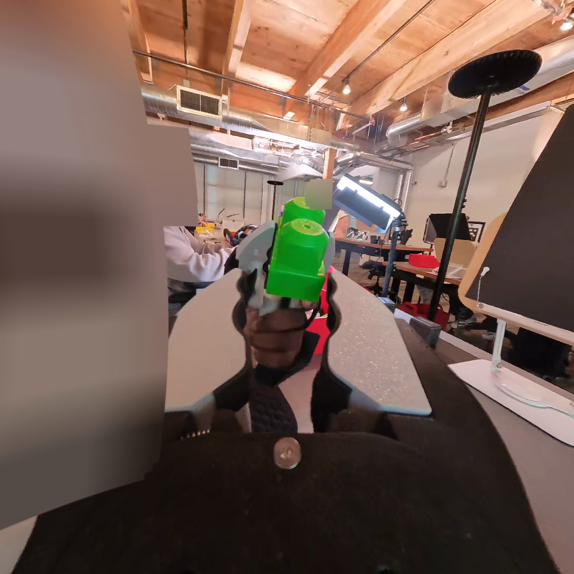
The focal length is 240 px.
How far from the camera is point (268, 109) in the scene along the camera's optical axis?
16.168 ft

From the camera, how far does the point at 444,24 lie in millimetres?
2873

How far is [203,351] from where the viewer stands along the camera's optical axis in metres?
0.078

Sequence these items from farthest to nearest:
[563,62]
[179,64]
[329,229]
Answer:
[179,64]
[563,62]
[329,229]

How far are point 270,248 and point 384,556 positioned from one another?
0.543 feet

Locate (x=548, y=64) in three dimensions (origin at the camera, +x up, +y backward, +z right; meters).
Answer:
(2.141, -2.319, 2.518)

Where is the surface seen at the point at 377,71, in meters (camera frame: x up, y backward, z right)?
(3.443, -3.838, 1.437)

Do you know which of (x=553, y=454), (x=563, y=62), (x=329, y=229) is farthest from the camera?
(x=563, y=62)

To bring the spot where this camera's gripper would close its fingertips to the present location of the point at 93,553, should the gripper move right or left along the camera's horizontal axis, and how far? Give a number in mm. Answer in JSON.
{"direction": "left", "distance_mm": 30}

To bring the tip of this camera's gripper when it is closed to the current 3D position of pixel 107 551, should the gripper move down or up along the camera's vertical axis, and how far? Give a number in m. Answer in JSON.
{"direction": "down", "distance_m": 0.050}

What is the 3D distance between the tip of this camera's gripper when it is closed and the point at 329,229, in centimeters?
122.7

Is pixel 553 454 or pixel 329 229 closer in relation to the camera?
pixel 553 454

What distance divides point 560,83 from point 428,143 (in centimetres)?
173.8

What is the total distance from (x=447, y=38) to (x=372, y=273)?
3041mm

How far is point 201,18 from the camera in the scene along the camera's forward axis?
3172mm

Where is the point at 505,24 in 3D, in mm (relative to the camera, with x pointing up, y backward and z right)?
(2660, -2442, 2211)

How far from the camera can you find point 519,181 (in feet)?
12.606

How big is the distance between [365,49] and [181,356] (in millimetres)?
4866

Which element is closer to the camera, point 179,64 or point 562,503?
point 562,503

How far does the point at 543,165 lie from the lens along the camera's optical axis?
1.664 ft

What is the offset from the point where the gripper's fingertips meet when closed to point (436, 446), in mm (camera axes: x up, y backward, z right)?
(-45, 90, 34)

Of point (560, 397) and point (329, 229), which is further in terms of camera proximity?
point (329, 229)

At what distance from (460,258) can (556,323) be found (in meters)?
1.772

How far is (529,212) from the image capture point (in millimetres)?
503

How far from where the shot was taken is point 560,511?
284mm

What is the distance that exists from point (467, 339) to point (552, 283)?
94.30 inches

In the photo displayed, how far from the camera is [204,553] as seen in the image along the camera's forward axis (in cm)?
3.8
